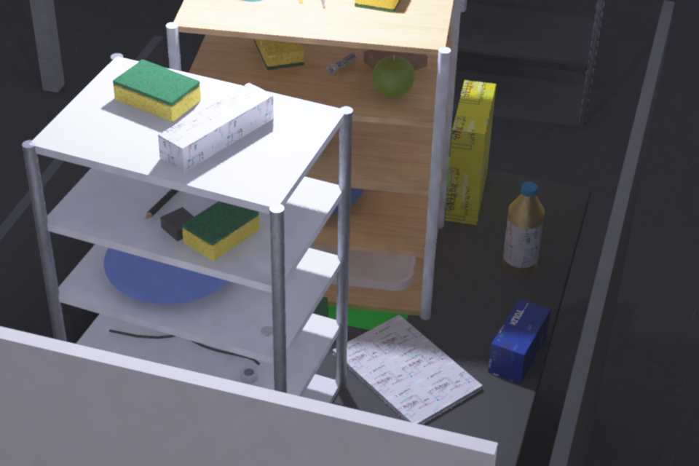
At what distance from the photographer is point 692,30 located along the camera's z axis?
4.62m

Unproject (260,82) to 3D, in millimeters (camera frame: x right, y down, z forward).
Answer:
(-151, -255, 2295)

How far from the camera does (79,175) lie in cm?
262.0

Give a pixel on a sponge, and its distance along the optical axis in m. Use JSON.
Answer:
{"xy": [156, 90], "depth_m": 1.944}

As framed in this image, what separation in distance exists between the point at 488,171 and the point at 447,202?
20.2 cm

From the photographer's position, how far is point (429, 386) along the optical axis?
91.50 inches

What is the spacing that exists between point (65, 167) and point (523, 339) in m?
0.92

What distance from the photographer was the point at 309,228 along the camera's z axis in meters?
1.98

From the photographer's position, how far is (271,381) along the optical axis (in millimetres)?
2130

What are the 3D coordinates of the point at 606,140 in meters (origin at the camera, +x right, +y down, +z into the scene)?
(0.781, -0.279, 4.098)

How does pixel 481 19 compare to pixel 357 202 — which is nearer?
pixel 357 202

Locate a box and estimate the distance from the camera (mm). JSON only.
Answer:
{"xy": [215, 127], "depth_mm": 1864}

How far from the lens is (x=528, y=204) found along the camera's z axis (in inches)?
98.15

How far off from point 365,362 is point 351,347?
0.145ft

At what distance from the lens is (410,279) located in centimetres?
251.9

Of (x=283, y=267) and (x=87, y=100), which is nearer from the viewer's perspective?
(x=283, y=267)

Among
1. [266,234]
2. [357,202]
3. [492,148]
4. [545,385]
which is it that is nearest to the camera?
[266,234]

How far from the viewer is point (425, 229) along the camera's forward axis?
95.96 inches

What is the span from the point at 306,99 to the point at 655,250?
5.658 feet
